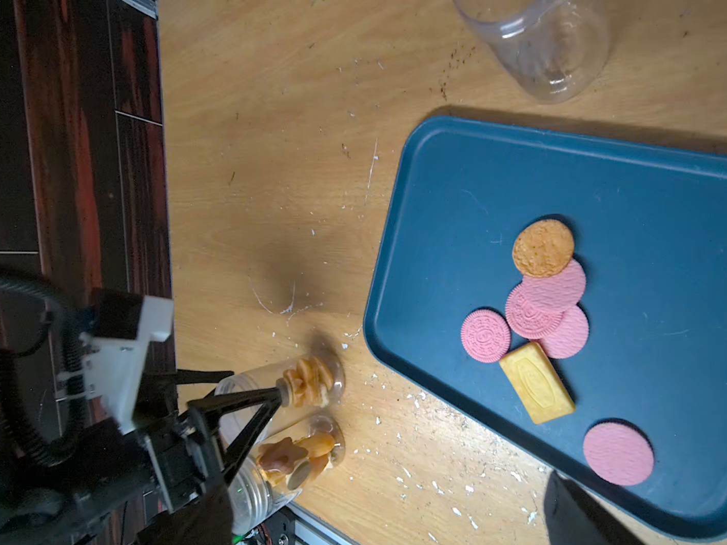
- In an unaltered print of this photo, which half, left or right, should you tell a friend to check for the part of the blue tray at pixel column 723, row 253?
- Right
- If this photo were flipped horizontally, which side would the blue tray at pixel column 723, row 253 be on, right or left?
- Left
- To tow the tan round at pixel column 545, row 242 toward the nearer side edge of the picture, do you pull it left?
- No
